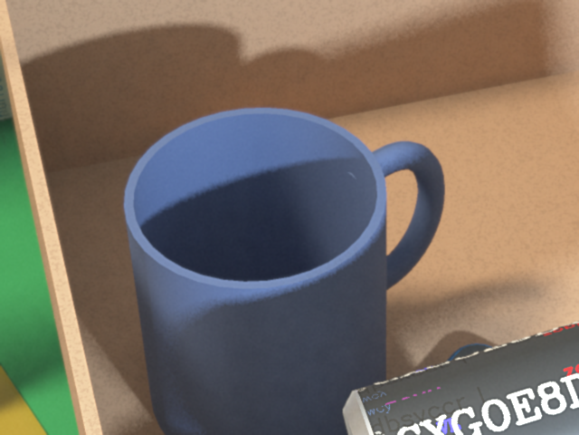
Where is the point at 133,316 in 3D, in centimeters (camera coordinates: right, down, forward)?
(-5.8, 3.7, 65.5)

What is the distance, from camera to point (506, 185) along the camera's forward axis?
0.70 m

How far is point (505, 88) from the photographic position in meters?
0.74

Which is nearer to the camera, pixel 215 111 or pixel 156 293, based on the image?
pixel 156 293

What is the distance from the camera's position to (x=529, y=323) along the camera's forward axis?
0.65 metres

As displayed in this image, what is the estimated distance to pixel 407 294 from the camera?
0.66m

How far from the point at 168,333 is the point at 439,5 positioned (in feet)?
0.69

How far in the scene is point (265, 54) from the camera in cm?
70.0

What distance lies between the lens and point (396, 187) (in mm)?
700

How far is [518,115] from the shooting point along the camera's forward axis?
72.9 cm

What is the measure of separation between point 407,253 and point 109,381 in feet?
0.38

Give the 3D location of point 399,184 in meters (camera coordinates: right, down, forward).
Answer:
(0.044, -0.013, 0.701)

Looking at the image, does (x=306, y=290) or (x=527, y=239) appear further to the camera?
(x=527, y=239)

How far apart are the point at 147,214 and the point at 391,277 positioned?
97mm

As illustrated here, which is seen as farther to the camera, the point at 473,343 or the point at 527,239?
the point at 527,239

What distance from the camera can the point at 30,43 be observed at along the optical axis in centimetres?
66.8

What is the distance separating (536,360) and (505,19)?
10.98 inches
